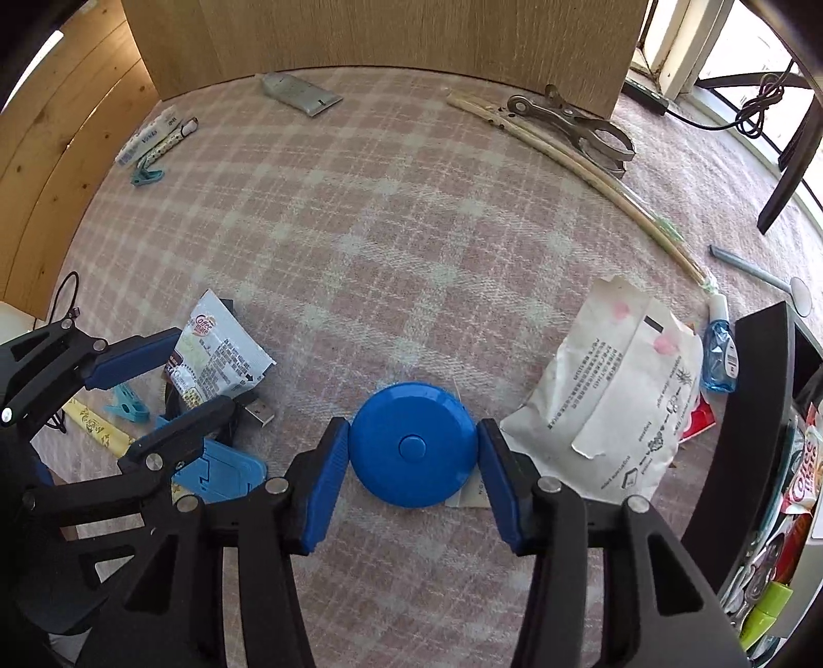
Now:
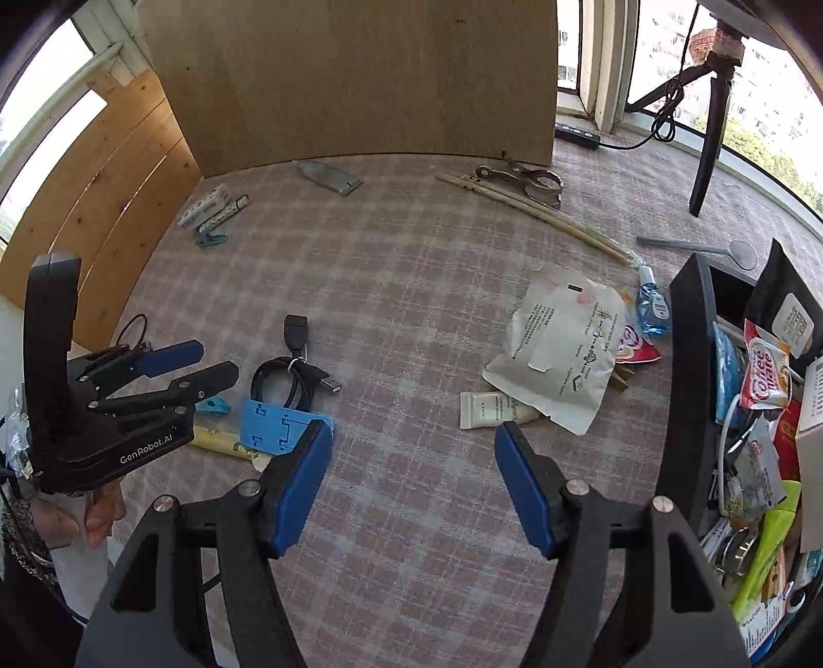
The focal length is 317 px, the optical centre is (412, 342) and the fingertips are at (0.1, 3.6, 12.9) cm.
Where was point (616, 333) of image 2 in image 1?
[690, 406]
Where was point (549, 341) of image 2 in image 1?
[608, 410]
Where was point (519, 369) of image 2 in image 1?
[555, 447]
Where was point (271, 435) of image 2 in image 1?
[191, 470]
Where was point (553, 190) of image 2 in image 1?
[618, 153]
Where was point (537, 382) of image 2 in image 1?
[576, 470]
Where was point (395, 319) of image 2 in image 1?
[360, 318]
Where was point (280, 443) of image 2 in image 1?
[200, 481]
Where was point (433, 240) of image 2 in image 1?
[434, 192]
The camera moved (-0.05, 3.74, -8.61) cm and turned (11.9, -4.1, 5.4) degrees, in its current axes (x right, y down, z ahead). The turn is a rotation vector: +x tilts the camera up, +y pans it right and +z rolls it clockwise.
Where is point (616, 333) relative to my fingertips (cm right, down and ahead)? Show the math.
Match in image 1: (690, 406)
Lens distortion: too large to triangulate
Depth ≈ 16.4 cm
Right of the camera ≈ 12.4 cm
Down from the camera ≈ -0.5 cm
Offset = (right, down, depth) - fingertips = (12.4, -0.5, 16.4) - (0.1, 3.6, 12.9) = (12.3, -4.1, 3.5) cm
Is that point where the fingertips would close? no
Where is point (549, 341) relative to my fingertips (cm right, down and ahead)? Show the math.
Match in image 1: (608, 410)
Lens distortion: large, but it has little effect on this depth
With the camera's turn undone = (608, 410) rotated by (-11.9, 4.1, -5.4) degrees = (665, 466)
Shift in y = 466 - 341 = 125 px
Pixels from centre = 466 - 342 = 124 px
Depth = (focal length × move down - pixels from centre × move ahead) / shift = (317 × 3.74 - 124 × (-8.61)) / 125 = (1185.58 - (-1067.64)) / 125 = 2253.22 / 125 = 18.0 cm
Right of the camera ≈ 8.4 cm
Down from the camera ≈ 0.0 cm
Offset = (right, down, depth) - fingertips = (8.4, 0.0, 18.0) - (0.1, 3.6, 12.9) = (8.3, -3.6, 5.1) cm
Is that point where the fingertips would close? no
